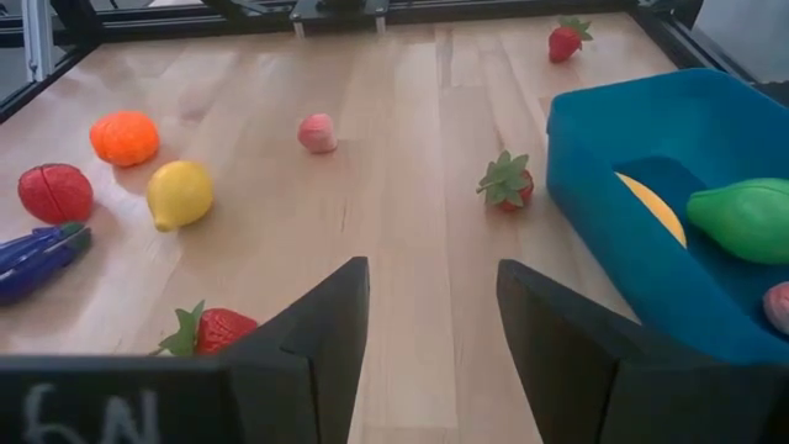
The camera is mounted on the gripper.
Q: Relative to where the hand is now, is the strawberry near column 565, row 38 left or right?
A: right
Q: which way in the cam pic up or down so the jaws face the strawberry near column 565, row 38
A: up
Q: What's the approach distance from the fingertips to the strawberry near column 565, row 38? [inches]
A: ~14.0 inches
